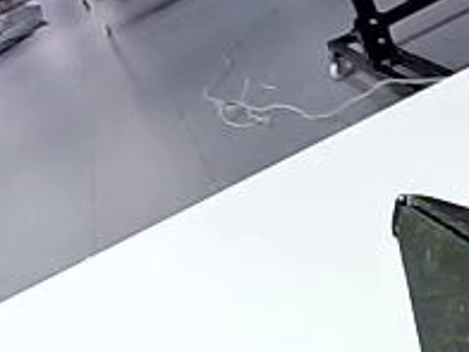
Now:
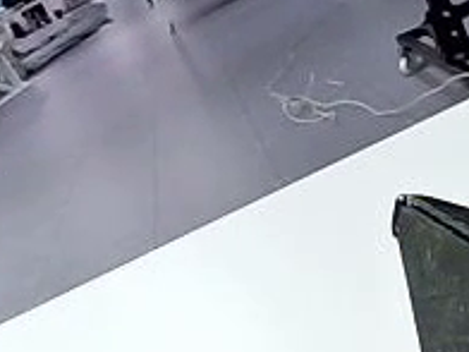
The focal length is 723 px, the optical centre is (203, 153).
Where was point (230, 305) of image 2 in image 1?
[161, 310]
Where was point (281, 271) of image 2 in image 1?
[209, 277]
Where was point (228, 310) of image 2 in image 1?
[159, 315]
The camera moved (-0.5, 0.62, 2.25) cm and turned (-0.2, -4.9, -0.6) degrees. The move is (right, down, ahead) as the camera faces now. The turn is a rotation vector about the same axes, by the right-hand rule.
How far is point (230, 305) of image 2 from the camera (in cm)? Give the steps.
Match in image 1: (161, 310)
Lens distortion: small
Corrected for the turn = (161, 310) rotated by (0.2, 4.9, 0.6) degrees = (221, 307)
Disparity in x = 221 - 230 = -9 px, too small to triangulate
Depth by eye ≈ 42.1 cm
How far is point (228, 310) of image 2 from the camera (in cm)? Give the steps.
Match in image 1: (159, 315)
Lens distortion: small
Corrected for the turn = (159, 315) rotated by (0.2, 4.9, 0.6) degrees = (219, 312)
Disparity in x = 219 - 228 = -9 px, too small to triangulate
Depth by eye ≈ 41.7 cm
